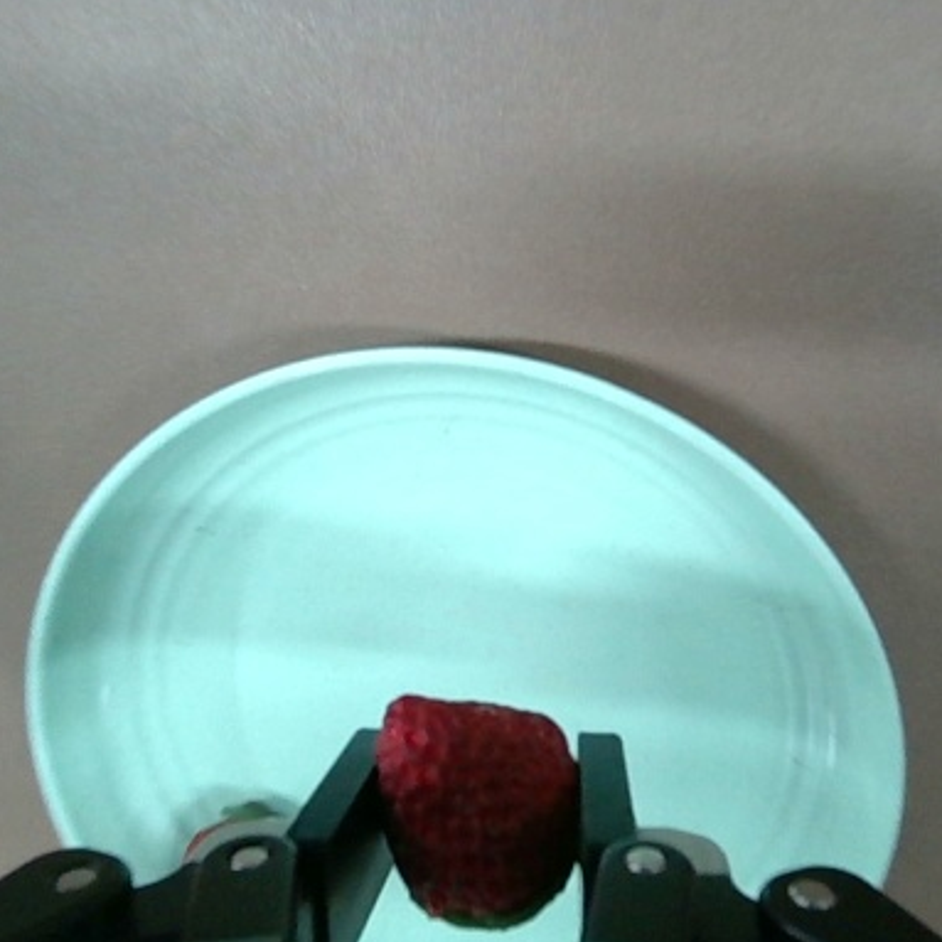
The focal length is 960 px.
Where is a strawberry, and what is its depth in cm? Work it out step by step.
Pixel: (475, 775)
Edges: (477, 702), (477, 926)
Size in the image = 926 − 702 = 224 px
Actual size ≈ 3.0 cm
Depth = focal length × actual size / size in the image = 960 × 3.0 / 224 = 12.9 cm
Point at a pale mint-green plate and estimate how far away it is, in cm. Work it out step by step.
Pixel: (355, 530)
Edges: (39, 608), (872, 625)
Size in the image = √((872 − 39)² + (625 − 608)²) = 833 px
Actual size ≈ 18.1 cm
Depth = focal length × actual size / size in the image = 960 × 18.1 / 833 = 20.9 cm
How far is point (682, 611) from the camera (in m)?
0.220
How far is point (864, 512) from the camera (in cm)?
21.3
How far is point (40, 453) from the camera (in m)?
0.230
